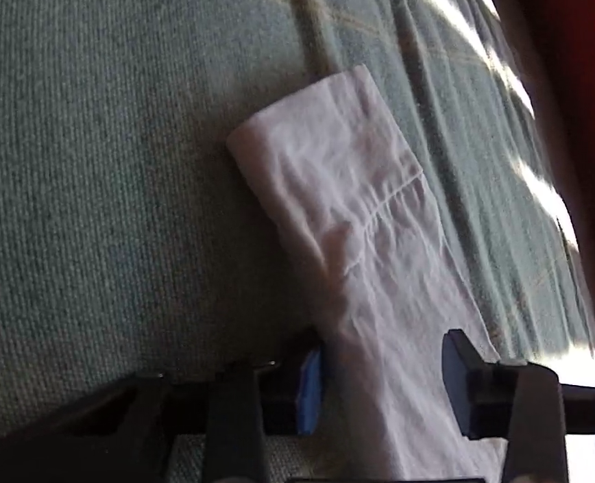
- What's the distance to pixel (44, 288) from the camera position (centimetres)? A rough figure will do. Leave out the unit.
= 9
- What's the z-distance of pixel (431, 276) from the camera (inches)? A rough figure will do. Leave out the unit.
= 8
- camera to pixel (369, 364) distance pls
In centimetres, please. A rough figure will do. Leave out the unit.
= 13
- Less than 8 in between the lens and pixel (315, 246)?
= yes
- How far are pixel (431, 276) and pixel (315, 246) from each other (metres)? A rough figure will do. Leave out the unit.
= 0.07
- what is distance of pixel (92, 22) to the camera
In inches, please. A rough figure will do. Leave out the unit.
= 4
